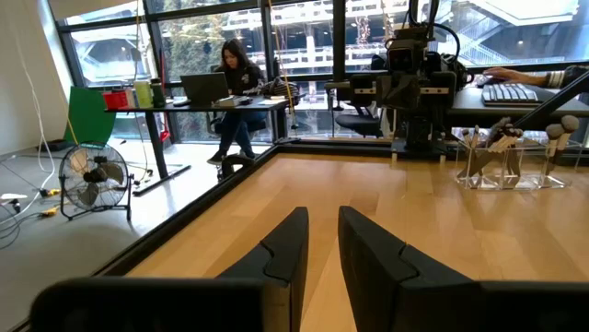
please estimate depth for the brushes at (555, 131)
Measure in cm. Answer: 49
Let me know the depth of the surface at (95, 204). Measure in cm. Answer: 267
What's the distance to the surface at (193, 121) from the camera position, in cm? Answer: 421
